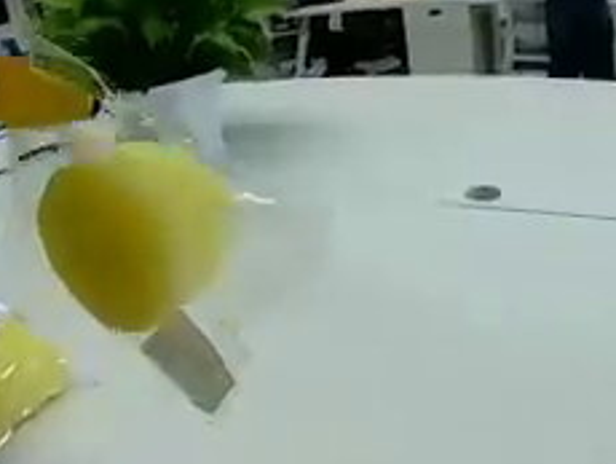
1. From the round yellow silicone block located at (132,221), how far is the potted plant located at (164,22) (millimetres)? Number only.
549
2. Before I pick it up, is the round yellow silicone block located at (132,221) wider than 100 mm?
nope
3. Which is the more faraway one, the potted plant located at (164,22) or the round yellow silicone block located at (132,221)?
potted plant
